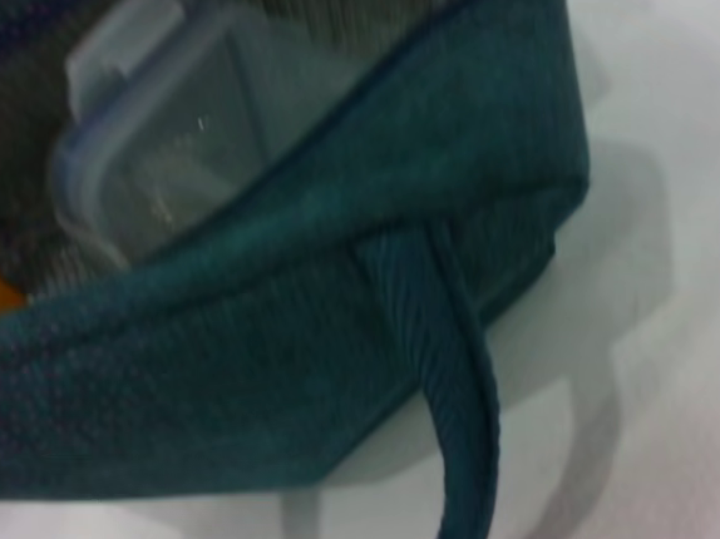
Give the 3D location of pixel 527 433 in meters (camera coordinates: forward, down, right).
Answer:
(0.250, 0.054, 0.055)

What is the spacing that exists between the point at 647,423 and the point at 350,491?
103 millimetres

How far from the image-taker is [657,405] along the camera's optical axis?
24.0 cm

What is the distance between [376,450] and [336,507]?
24 mm

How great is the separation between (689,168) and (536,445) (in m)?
0.123

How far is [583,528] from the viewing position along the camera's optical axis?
234 mm

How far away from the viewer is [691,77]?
12.21 inches

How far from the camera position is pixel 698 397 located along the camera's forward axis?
9.35 inches

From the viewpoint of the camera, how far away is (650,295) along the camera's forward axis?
0.868 feet

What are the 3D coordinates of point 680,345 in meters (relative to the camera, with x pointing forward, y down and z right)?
(0.249, 0.025, 0.106)

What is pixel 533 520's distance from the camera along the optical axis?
240mm

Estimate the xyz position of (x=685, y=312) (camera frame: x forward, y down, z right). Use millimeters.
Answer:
(254, 15, 109)

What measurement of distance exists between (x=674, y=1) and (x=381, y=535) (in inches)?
10.11

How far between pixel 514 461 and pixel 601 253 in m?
0.083

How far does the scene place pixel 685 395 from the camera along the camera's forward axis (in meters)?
0.239

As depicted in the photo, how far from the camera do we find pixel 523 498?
0.801 feet

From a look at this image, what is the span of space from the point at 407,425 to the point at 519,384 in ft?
0.143

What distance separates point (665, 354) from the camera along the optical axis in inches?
9.80
